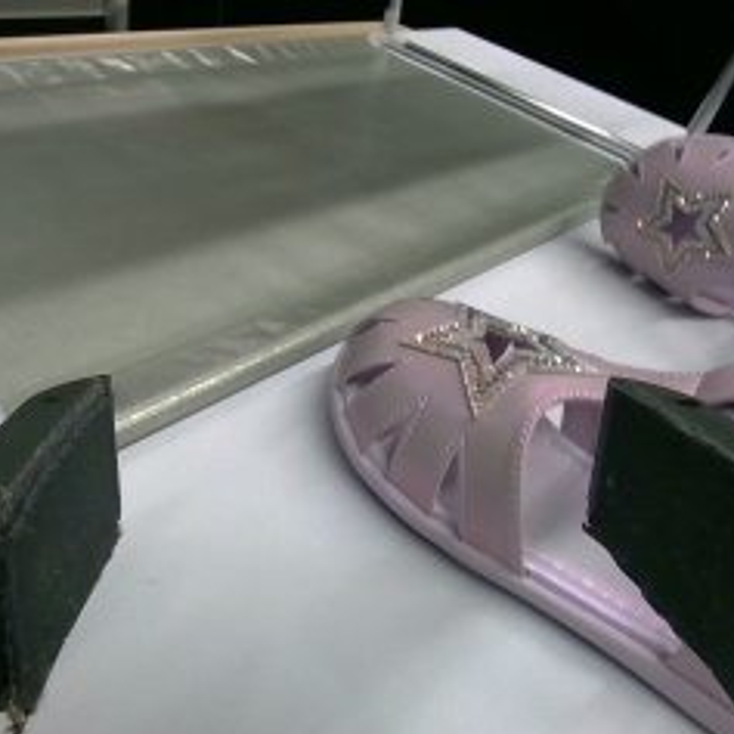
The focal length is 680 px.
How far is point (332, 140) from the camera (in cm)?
38.9
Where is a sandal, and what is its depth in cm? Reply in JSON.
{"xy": [463, 394], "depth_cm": 17.6}
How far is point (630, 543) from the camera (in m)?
0.091
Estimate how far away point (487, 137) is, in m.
0.436
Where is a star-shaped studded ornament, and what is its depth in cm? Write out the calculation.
Location: (682, 224)
Endpoints: (684, 190), (684, 264)
Size in pixels = 264 - 190 = 74 px
Actual size ≈ 3.3 cm
Distance from the camera = focal length * actual size / size in pixels = 680 * 3.3 / 74 = 30.3 cm
